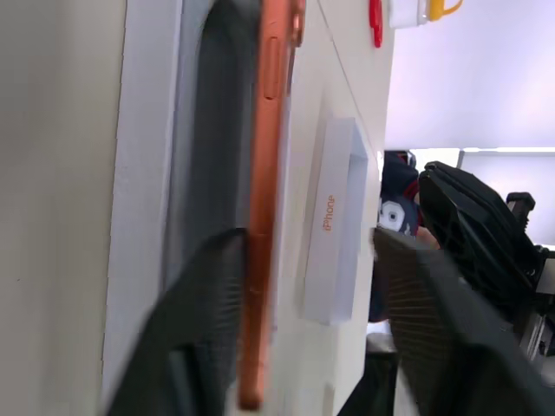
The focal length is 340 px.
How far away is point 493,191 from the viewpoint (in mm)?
150

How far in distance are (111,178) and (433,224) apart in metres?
0.134

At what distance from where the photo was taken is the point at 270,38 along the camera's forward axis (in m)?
0.097

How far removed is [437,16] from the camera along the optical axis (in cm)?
63.2

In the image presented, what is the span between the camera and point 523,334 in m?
0.150

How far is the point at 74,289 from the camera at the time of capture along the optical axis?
0.101 metres

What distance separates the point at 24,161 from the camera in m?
0.088

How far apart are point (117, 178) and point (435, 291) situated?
0.094 m

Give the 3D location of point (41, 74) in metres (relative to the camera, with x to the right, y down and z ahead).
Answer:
(-0.062, -0.036, 0.089)

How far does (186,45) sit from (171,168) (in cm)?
4.1

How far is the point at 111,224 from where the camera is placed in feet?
0.352

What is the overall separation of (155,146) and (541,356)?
18.3 cm

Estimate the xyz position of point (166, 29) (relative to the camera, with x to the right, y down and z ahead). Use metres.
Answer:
(-0.035, -0.056, 0.106)

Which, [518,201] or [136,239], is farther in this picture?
[518,201]

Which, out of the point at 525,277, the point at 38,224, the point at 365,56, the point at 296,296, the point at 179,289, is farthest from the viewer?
the point at 365,56

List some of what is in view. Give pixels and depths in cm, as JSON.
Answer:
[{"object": "white lid", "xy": [334, 221], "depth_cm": 30.0}]

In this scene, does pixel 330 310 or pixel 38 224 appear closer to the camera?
pixel 38 224

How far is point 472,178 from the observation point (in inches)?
6.00
